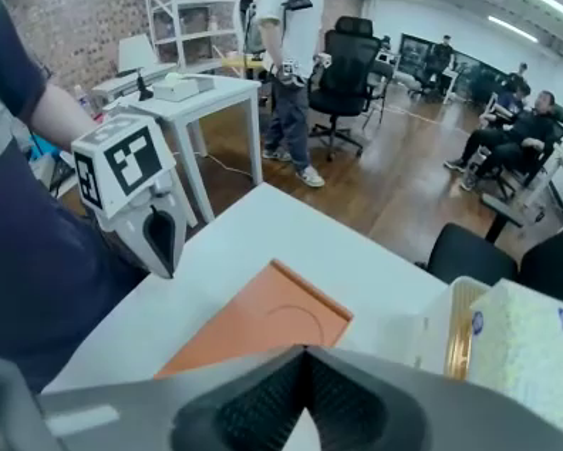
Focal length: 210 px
Give the 3D distance separating the spot at <424, 228> and the spot at <285, 332>. [centimeters]
161.3 centimeters

Camera-wise, the spot at <458, 317> or the spot at <346, 211>, which is closer?
the spot at <458, 317>

how far behind the spot at <304, 315>, depth-wise, is the spot at <424, 228> (centimeters)?
117.2 centimeters

Say the depth of the spot at <341, 249>. [centimeters]
39.8 centimeters

Based on this photo, what's the distance between the spot at <304, 315> and the spot at <469, 295> (centimeters)?
21.7 centimeters

Give the depth of the spot at <285, 332> relative to the camera. [centimeters]
24.2 centimeters

Can you tell how far the spot at <469, 295> is from the camera (centimeters)?
20.1 centimeters

Give an estimate of the distance between the spot at <458, 317> and the spot at <346, 211>. [centimeters]
141.9 centimeters

